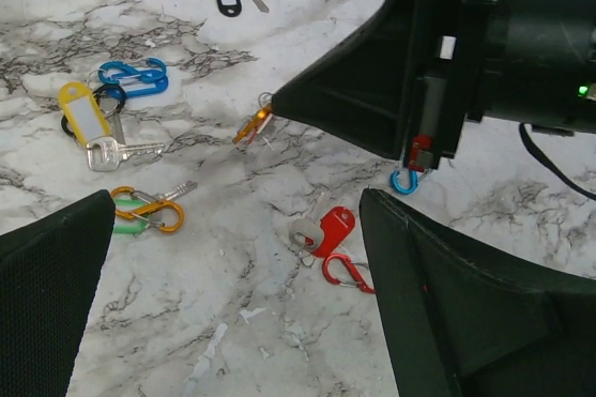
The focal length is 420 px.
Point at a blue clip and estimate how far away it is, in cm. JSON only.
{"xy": [128, 74], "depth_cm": 32.4}
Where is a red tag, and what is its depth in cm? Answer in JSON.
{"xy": [337, 224], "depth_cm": 32.0}
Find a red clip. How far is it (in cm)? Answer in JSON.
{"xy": [358, 283], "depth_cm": 30.4}
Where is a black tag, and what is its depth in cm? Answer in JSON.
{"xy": [228, 1], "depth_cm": 38.6}
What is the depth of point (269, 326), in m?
0.277
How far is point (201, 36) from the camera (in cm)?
36.4
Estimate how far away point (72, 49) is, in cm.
32.3
